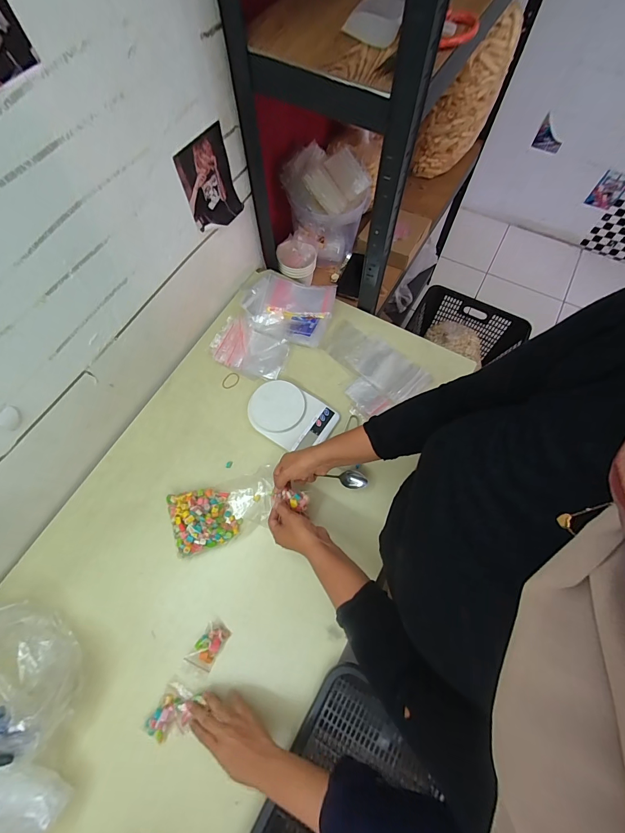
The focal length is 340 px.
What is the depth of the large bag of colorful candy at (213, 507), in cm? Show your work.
Edge pixels: (171, 527), (272, 498)
True size ≈ 20.1 cm
Apparent size = √((272 - 171)² + (527 - 498)²) = 105 px
Depth = focal length · true size / apparent size = 340 · 20.1 / 105 = 65.1 cm
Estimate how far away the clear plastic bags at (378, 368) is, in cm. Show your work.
Edge pixels: (333, 330), (417, 394)
True size ≈ 24.1 cm
Apparent size = √((417 - 333)² + (394 - 330)²) = 106 px
Depth = focal length · true size / apparent size = 340 · 24.1 / 106 = 77.3 cm
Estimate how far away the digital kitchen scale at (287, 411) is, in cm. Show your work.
Edge pixels: (253, 393), (327, 439)
True size ≈ 18.4 cm
Apparent size = √((327 - 253)² + (439 - 393)²) = 87 px
Depth = focal length · true size / apparent size = 340 · 18.4 / 87 = 71.9 cm
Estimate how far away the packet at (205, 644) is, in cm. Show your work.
Edge pixels: (223, 623), (195, 667)
True size ≈ 9.0 cm
Apparent size = √((223 - 195)² + (667 - 623)²) = 52 px
Depth = focal length · true size / apparent size = 340 · 9.0 / 52 = 58.8 cm
